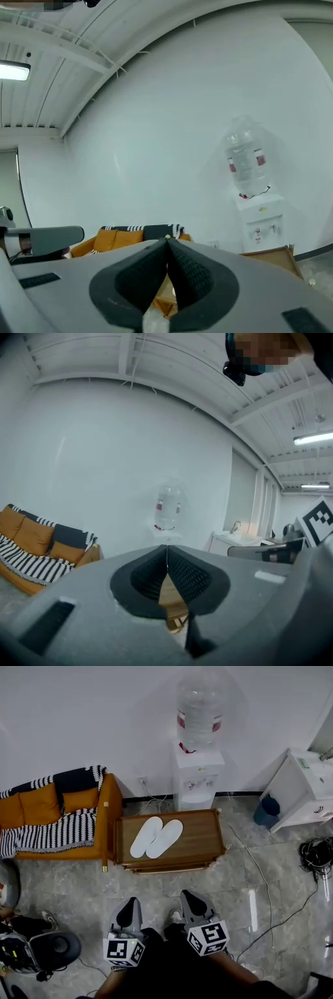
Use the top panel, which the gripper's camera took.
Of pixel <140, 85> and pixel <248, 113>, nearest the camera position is pixel <248, 113>.
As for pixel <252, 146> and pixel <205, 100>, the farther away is pixel <205, 100>.
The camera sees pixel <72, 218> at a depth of 209 cm.
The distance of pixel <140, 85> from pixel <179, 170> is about 113 cm.
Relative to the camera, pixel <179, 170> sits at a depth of 118 cm.
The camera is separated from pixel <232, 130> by 77 cm.
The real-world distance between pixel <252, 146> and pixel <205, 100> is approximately 61 cm.
